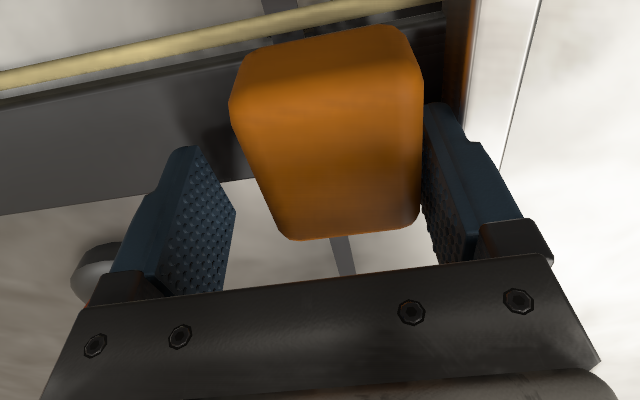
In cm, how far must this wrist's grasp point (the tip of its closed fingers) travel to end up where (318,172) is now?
3.6

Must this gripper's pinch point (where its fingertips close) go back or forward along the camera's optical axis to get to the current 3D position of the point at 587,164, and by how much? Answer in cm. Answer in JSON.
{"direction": "forward", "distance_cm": 2.1}

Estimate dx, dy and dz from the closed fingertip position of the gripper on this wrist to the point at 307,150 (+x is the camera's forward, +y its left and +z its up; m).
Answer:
(-0.041, 0.001, 0.000)

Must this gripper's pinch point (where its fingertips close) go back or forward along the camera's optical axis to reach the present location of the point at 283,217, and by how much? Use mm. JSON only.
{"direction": "back", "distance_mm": 21}

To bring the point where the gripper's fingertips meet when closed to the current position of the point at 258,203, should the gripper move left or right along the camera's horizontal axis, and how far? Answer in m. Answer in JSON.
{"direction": "left", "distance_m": 0.027}

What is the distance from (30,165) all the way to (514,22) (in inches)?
6.80

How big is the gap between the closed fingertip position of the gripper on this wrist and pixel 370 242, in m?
0.077

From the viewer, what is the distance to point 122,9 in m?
0.105

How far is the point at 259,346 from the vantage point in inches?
2.44

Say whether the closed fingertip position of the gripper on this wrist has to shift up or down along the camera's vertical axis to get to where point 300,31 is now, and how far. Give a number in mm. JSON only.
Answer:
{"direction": "up", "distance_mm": 39}

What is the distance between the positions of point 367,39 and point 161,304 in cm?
7.9

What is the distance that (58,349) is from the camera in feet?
0.986

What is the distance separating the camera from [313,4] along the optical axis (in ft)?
0.342

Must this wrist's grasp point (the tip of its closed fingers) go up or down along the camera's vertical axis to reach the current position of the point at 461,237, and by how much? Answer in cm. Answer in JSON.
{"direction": "down", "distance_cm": 2.2}

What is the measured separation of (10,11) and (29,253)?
0.144 metres

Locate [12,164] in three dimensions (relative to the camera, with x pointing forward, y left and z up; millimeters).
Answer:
(138, 122, 14)

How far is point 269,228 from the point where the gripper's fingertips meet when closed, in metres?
0.063

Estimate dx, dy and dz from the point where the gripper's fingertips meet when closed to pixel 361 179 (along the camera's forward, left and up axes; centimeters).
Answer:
(-3.3, -1.4, -0.7)

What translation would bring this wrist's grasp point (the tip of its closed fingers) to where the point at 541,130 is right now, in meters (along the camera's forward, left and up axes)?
(0.007, -0.090, 0.015)

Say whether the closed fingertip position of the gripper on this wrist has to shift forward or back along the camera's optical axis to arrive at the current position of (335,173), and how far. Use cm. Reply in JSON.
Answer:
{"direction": "back", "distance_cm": 3.5}
